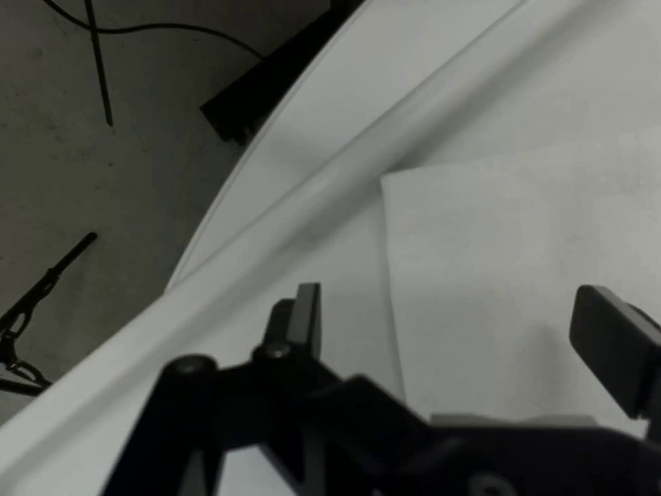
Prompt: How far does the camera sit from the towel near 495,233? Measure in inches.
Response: Roughly 7.3 inches.

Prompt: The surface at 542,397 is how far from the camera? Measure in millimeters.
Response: Roughly 191 millimeters.

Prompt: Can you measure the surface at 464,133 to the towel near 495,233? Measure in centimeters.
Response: Roughly 3.9 centimeters.

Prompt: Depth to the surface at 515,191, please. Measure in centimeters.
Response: Roughly 18.4 centimeters.

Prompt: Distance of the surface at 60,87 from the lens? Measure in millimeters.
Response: Roughly 1033 millimeters.

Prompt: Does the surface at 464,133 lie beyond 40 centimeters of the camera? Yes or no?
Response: No.

